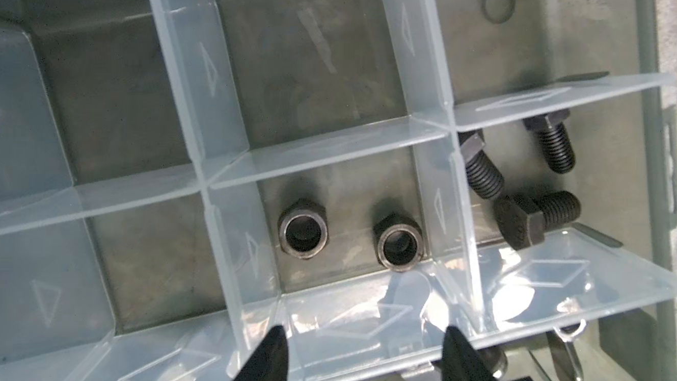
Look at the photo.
To grasp the black nut at pixel (305, 217), the jaws have to slide left.
Looking down the gripper's axis, the fingertips are behind the black nut at pixel (305, 217) by 5.8cm.
